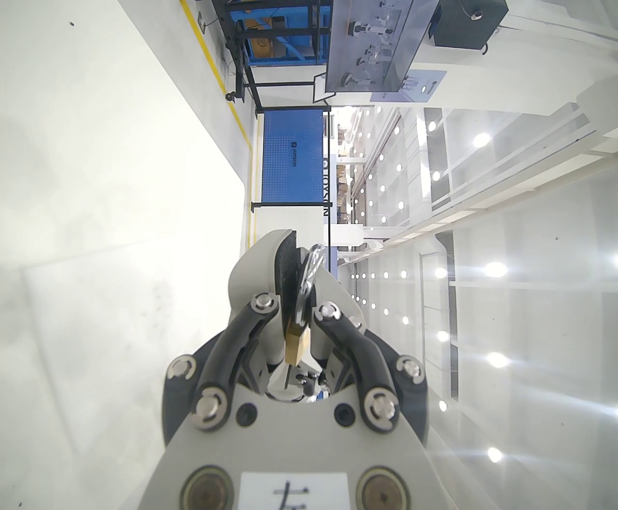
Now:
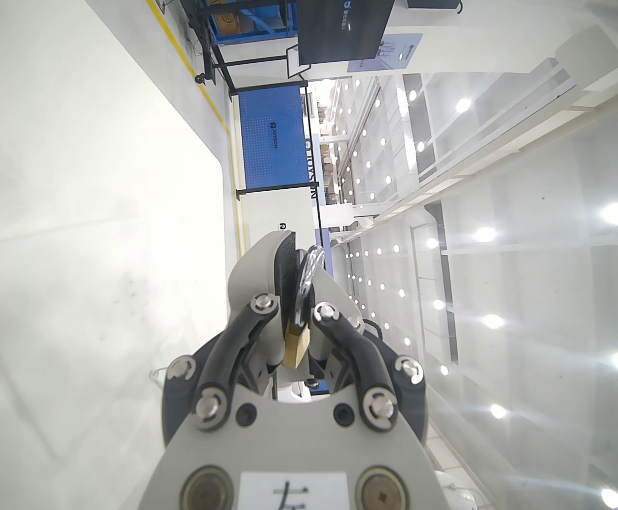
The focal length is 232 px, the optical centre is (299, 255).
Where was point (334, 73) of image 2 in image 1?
[357, 101]
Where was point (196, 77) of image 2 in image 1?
[227, 95]
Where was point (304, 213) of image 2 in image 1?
[315, 229]
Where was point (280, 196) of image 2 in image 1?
[293, 212]
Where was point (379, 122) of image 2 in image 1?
[397, 148]
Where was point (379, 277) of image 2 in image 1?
[384, 302]
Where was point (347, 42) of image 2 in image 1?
[373, 75]
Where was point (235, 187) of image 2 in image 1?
[251, 199]
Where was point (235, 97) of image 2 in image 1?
[261, 115]
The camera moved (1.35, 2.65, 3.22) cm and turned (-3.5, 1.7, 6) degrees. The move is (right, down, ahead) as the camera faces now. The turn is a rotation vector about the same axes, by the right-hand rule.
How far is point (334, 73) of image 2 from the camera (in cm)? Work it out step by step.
Same point in image 1: (357, 101)
Lens distortion: too large to triangulate
Depth ≈ 288.9 cm
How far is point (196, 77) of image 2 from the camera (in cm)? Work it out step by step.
Same point in image 1: (227, 95)
Lens distortion: too large to triangulate
Depth ≈ 202.4 cm
